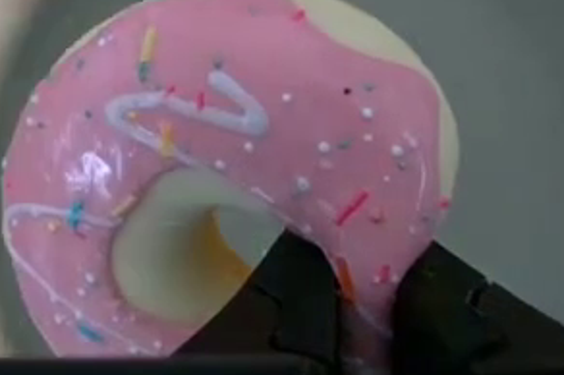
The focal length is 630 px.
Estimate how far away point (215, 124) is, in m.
0.084
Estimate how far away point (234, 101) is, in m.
0.083
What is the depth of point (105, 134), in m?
0.091
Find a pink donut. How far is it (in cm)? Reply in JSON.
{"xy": [211, 86], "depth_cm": 8.4}
